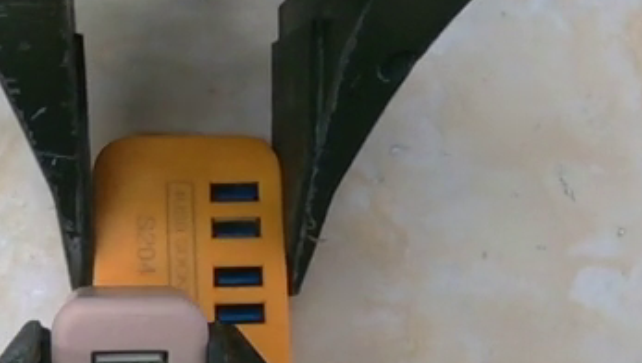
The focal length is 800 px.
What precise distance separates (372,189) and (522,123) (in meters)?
0.05

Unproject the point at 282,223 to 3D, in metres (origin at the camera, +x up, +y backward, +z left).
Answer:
(-0.011, -0.206, 0.011)

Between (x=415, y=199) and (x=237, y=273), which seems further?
(x=415, y=199)

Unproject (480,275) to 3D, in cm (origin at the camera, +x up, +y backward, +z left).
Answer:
(-2.8, -24.7, -4.5)

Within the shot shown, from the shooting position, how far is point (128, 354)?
124mm

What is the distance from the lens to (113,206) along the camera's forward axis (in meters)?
0.20

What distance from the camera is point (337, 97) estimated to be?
171mm

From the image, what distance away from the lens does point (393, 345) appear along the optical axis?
23.7 centimetres

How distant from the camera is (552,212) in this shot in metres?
0.26

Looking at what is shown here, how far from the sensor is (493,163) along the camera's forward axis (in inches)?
10.07

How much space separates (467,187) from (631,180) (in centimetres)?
5.1

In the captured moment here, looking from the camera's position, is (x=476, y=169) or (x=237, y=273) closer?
(x=237, y=273)

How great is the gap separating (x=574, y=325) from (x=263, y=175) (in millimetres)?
108

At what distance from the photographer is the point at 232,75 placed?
24.4 centimetres

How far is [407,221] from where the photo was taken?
24.6cm

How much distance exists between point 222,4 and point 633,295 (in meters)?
0.15

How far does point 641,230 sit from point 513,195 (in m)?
0.04

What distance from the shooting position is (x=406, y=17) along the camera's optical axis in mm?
153

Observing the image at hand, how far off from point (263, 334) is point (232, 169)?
0.04m

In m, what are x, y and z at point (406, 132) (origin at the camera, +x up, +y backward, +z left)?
(0.014, -0.252, -0.024)
